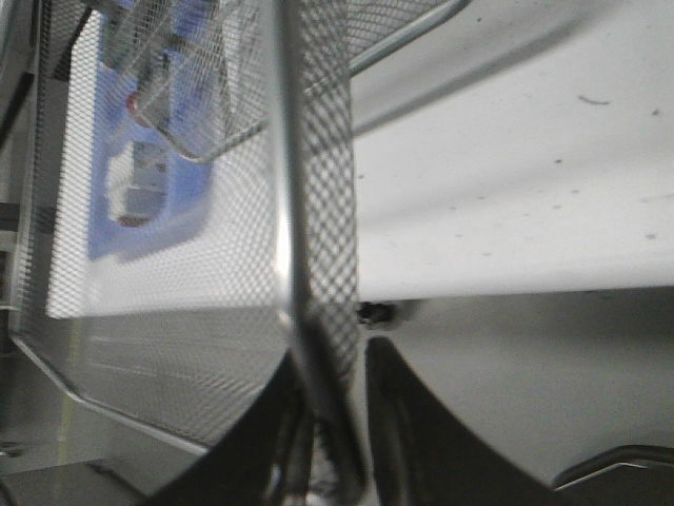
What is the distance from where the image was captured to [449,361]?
3.585 feet

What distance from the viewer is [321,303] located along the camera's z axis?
9.1 centimetres

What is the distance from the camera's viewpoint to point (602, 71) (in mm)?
170

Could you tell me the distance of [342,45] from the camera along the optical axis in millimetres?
132

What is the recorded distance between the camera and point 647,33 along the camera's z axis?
160mm

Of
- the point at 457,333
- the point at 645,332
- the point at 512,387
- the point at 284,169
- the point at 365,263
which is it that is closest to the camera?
the point at 284,169

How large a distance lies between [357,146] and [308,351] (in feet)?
0.627

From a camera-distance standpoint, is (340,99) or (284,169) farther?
(340,99)

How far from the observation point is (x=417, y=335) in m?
1.156

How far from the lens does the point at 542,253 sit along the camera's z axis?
184 millimetres

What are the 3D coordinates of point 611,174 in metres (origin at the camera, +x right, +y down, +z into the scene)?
(0.088, -0.021, 0.166)

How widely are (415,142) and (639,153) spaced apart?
0.094m

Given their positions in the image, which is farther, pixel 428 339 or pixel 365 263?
pixel 428 339

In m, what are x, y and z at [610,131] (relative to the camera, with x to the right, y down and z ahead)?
(0.088, -0.035, 0.167)

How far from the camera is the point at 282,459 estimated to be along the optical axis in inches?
2.84

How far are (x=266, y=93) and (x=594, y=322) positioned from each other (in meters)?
0.907

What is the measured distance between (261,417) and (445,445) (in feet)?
0.094

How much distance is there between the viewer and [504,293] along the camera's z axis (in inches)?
7.97

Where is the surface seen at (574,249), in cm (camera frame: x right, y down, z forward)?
(8.1, 0.3, 17.5)

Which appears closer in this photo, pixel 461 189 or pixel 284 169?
pixel 284 169

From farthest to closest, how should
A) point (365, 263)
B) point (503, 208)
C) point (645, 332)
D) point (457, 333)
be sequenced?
point (457, 333) → point (645, 332) → point (365, 263) → point (503, 208)

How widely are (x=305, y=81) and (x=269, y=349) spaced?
0.711ft

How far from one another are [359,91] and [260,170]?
78 millimetres
